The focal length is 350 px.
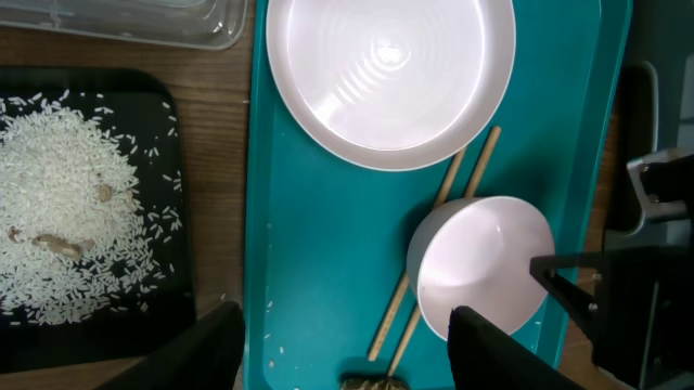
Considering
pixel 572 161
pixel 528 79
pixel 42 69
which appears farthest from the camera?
pixel 572 161

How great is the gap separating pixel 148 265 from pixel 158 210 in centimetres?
4.3

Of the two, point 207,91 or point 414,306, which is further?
point 414,306

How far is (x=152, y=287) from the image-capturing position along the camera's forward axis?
0.869 ft

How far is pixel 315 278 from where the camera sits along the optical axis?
291 millimetres

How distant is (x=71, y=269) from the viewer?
9.81 inches

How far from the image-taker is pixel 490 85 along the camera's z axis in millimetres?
277

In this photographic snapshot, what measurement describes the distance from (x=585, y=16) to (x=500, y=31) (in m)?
0.096

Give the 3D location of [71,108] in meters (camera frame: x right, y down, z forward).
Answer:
(-0.185, -0.058, 0.233)

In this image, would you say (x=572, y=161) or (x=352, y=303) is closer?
(x=352, y=303)

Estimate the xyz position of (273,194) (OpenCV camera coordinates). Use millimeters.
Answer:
(-57, -1, 272)

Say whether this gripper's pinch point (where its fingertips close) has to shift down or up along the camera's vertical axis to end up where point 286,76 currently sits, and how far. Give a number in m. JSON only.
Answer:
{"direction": "up", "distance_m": 0.118}

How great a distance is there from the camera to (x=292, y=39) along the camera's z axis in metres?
0.247

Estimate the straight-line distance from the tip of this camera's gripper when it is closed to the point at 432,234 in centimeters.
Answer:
17.5

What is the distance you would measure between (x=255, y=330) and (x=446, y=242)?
0.565 feet

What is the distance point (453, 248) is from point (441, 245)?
0.036 ft

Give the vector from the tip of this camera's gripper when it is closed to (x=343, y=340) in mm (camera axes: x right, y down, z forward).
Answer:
(-3, 92, 210)

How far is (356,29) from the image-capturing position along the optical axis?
0.848 feet

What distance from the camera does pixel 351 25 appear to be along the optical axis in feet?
0.843

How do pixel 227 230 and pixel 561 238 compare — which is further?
pixel 561 238

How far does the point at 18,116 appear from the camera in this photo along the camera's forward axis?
22.7cm

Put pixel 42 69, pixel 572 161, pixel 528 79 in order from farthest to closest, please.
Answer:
pixel 572 161
pixel 528 79
pixel 42 69

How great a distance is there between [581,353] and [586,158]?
21.1 cm

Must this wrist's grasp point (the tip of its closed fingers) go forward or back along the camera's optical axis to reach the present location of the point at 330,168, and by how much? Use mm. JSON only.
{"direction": "forward", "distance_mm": 182}

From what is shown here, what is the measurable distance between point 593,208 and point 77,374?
1.536 ft

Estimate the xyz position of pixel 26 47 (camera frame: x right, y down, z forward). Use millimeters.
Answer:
(-207, -96, 225)

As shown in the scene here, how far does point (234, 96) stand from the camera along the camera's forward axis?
256mm
